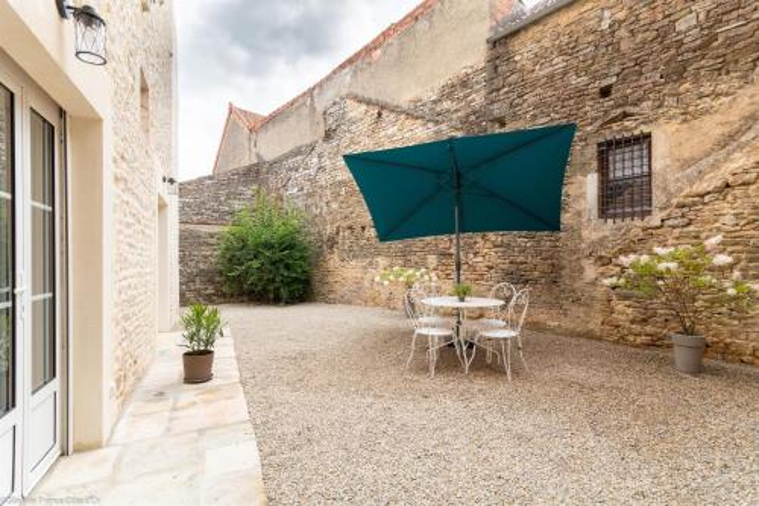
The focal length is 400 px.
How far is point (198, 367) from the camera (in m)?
3.66
